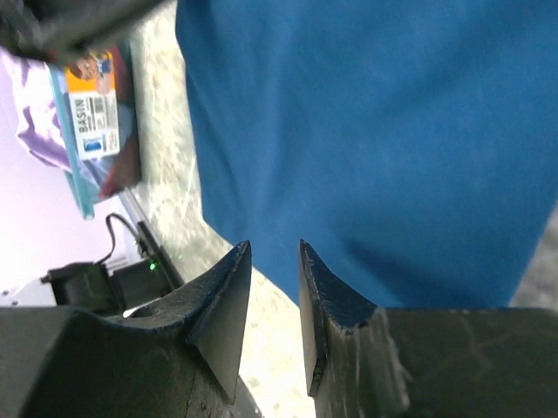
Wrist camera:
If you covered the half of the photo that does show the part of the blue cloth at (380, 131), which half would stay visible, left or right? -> Left.
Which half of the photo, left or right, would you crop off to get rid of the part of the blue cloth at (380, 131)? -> Right.
